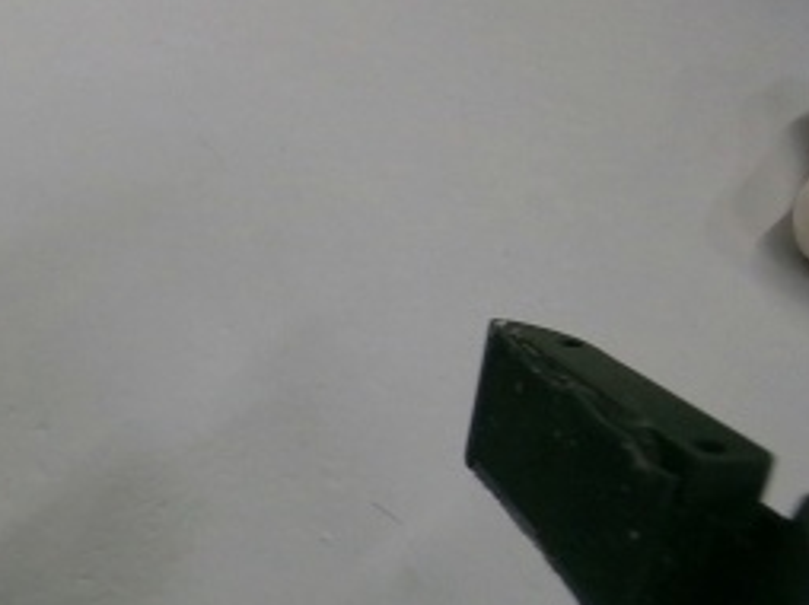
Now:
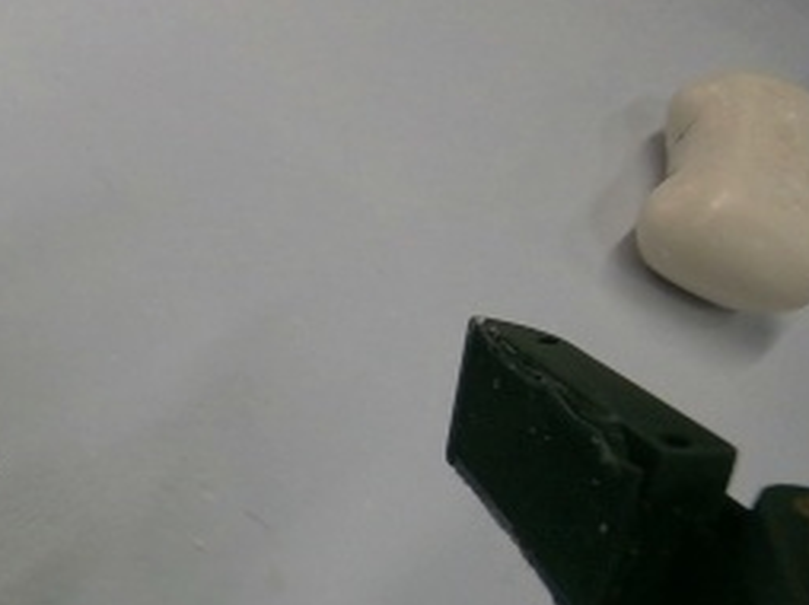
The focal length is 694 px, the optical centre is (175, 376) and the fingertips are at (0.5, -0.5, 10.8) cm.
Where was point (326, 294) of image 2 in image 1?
[445, 279]
